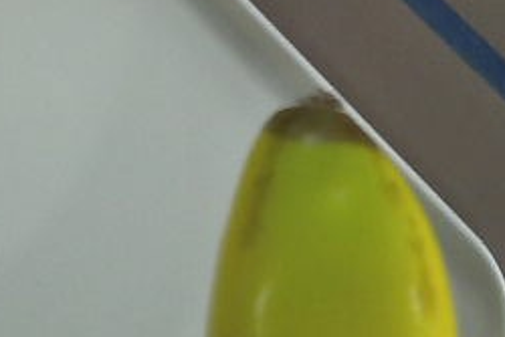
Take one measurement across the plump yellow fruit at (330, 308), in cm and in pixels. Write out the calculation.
Actual size ≈ 3.3 cm
Edges: (211, 308), (451, 308)
Size in pixels = 451 − 211 = 240 px
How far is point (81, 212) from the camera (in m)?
0.29
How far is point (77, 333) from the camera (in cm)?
28.0
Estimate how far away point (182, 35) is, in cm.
30.0
